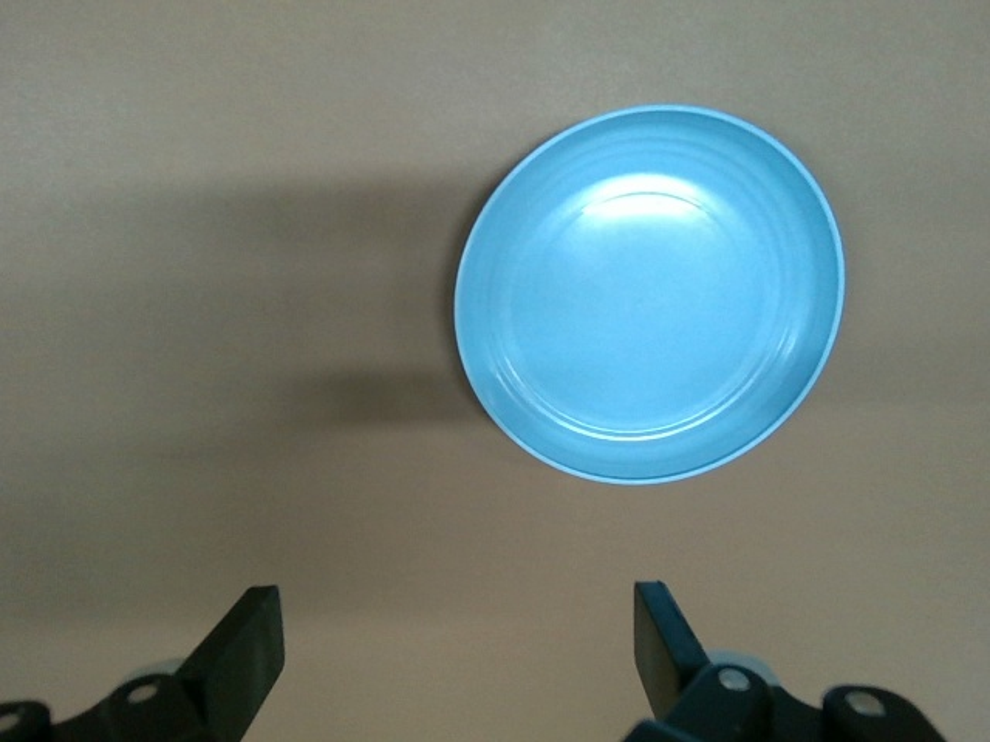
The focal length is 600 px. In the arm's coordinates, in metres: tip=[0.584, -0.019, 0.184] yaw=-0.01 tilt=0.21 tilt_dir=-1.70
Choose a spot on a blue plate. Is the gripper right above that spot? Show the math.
Blue plate: pixel (650, 294)
Where the gripper would land: (482, 388)
Gap right in the image ~ 0.090 m
Gap up in the image ~ 0.046 m
Image right, in the arm's axes = (cos(yaw), sin(yaw)) = (cos(-0.01), sin(-0.01)) = (1.000, -0.010)
Image up, in the arm's axes = (-sin(yaw), cos(yaw)) = (0.010, 1.000)
Move = gap right * image right + gap up * image up = 0.090 * (1.000, -0.010) + 0.046 * (0.010, 1.000) = (0.090, 0.045) m
New position = tip + move = (0.584, -0.019) + (0.090, 0.045) = (0.674, 0.026) m
Distance to move = sqrt(0.090**2 + 0.045**2) = 0.101 m
Lined up (within 0.02 m)? 0.101 >= 0.02, so no
